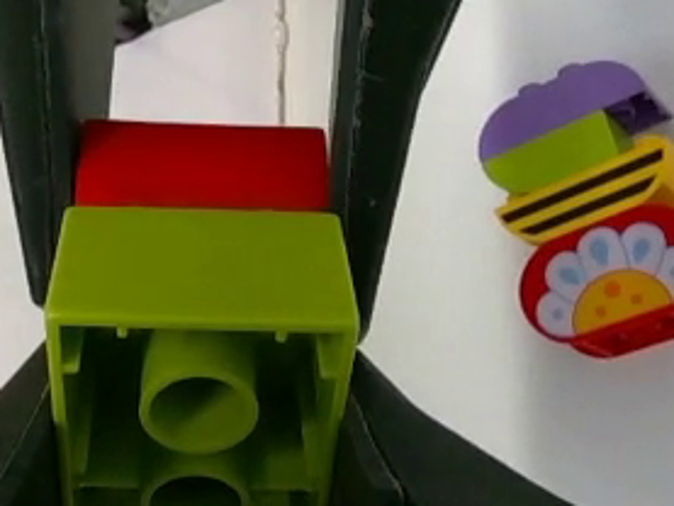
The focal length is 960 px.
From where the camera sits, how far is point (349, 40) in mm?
110

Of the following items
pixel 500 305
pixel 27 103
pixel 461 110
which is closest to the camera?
pixel 27 103

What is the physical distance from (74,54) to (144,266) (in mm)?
33

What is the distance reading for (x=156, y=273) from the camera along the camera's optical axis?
10.1 cm

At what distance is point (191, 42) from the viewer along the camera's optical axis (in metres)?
0.51

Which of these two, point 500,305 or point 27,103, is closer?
point 27,103

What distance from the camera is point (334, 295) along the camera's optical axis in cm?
10.1

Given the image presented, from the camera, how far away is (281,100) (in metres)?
0.47

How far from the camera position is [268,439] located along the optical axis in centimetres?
11.5

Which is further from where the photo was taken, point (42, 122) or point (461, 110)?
point (461, 110)

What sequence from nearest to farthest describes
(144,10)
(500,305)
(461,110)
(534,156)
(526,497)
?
(526,497) < (534,156) < (500,305) < (461,110) < (144,10)

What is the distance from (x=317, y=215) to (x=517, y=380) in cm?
27.4

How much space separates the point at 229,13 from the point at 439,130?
14.7cm

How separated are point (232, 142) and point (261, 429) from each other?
36mm

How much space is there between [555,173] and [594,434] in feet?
0.30

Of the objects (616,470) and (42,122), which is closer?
(42,122)

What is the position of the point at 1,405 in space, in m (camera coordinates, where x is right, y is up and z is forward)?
(-0.039, -0.018, 0.109)

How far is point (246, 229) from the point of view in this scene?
10.8cm

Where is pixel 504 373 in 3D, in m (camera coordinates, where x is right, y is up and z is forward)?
(0.062, -0.045, 0.375)

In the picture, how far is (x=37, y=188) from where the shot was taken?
117mm

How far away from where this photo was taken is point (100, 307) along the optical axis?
96 millimetres

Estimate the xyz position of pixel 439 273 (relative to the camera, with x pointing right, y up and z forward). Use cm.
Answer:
(4.0, -0.8, 40.0)

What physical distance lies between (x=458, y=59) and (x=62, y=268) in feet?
1.12
